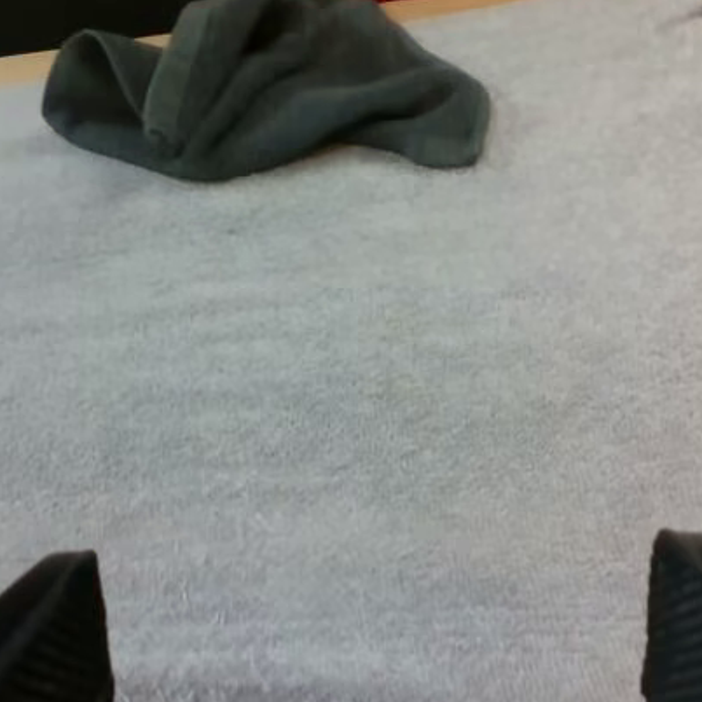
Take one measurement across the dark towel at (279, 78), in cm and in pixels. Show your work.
Actual span: about 23.4 cm
Endpoints: (47, 92), (456, 69)
Apparent span = sqrt((456 - 47)^2 + (92 - 69)^2) = 410 px
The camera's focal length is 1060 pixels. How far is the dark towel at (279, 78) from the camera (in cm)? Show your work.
Depth = focal length * actual span / apparent span = 1060 * 23.4 / 410 = 60.5 cm
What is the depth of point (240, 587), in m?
0.387
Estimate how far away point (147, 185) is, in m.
0.587
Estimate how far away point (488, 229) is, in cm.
50.2
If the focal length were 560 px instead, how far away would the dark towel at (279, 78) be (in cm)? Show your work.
Depth = focal length * actual span / apparent span = 560 * 23.4 / 410 = 32.0 cm
